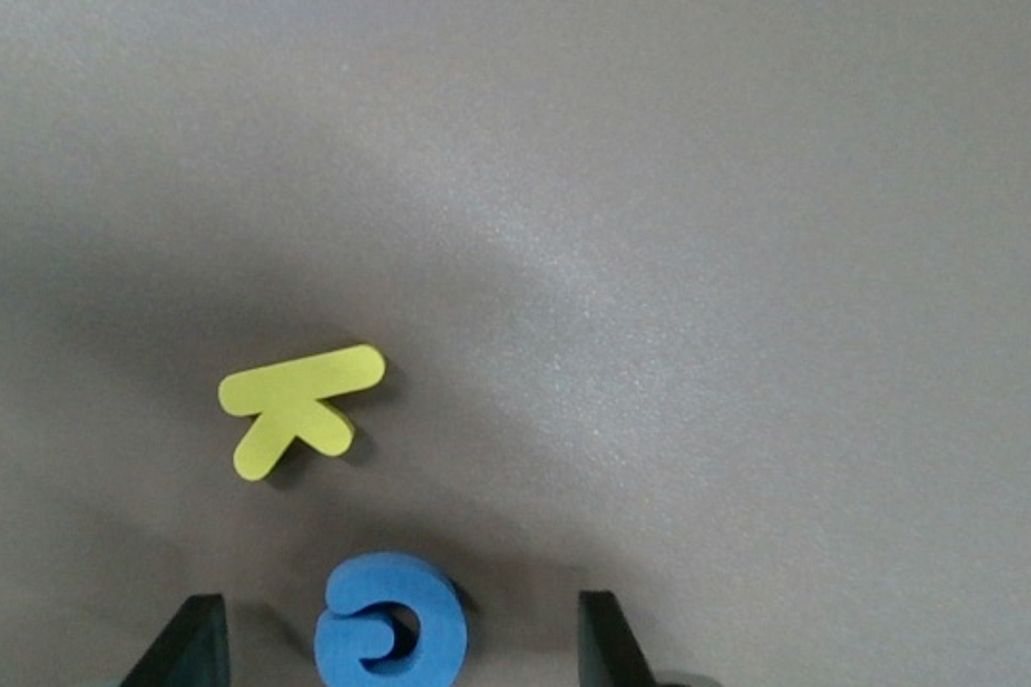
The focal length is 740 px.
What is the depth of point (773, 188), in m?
0.157
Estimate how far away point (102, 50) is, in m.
0.148
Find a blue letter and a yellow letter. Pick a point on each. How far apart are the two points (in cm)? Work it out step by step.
Blue letter: pixel (389, 632), depth ≈ 15.1 cm
Yellow letter: pixel (301, 406), depth ≈ 14.6 cm
Offset across the image ≈ 5.0 cm
Depth offset = 15.1 − 14.6 = 0.5 cm
Straight-line distance = √(offset across the image² + depth offset²) = √(5.0² + 0.5²) = 5.0 cm
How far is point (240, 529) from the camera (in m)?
0.154
